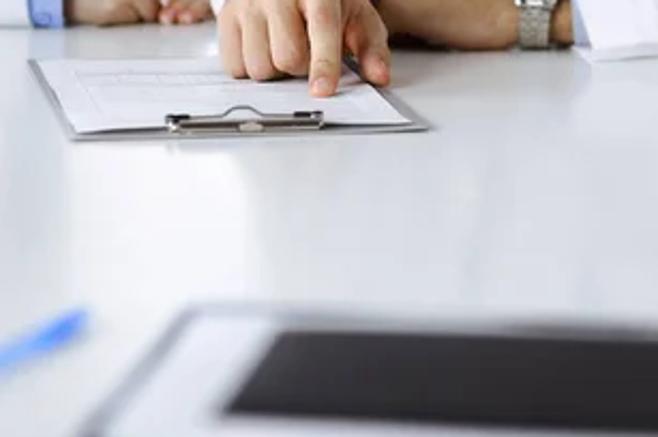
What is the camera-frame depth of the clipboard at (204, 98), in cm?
112.6
